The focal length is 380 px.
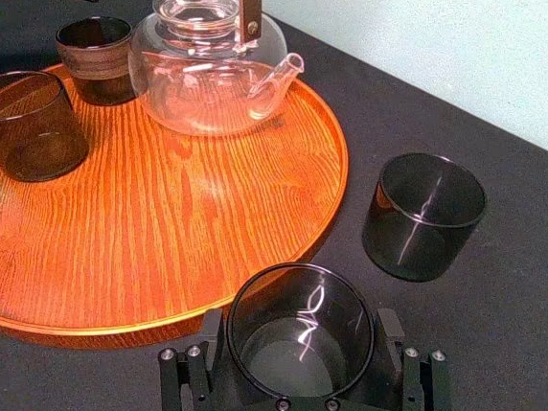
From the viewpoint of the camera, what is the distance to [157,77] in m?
0.314

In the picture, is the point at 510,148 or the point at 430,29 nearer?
the point at 510,148

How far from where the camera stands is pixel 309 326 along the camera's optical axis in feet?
0.681

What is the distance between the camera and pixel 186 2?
30.5 centimetres

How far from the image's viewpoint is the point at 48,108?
272 mm

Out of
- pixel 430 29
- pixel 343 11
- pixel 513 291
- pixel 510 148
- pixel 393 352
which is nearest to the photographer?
pixel 393 352

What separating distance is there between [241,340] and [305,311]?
0.038 metres

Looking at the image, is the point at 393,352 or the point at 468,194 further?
the point at 468,194

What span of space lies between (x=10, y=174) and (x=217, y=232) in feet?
0.562

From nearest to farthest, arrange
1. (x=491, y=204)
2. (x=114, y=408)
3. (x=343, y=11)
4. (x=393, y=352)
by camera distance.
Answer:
1. (x=393, y=352)
2. (x=114, y=408)
3. (x=491, y=204)
4. (x=343, y=11)

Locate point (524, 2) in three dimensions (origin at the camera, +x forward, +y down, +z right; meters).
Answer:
(0.314, -0.174, 0.214)

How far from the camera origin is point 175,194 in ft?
0.975

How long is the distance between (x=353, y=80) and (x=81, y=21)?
0.939 feet

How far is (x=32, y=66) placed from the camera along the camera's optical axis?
1.433ft

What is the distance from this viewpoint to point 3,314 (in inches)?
8.84

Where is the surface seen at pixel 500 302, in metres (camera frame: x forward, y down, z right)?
(0.237, 0.063, 0.147)

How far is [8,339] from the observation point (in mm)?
218

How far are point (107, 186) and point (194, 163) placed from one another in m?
0.071

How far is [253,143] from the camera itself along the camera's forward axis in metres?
0.343

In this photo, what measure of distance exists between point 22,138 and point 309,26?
0.386 metres

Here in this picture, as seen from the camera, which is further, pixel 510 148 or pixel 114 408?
pixel 510 148

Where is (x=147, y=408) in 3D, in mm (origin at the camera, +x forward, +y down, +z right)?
(193, 104, -65)

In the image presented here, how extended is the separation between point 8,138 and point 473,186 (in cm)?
31.7
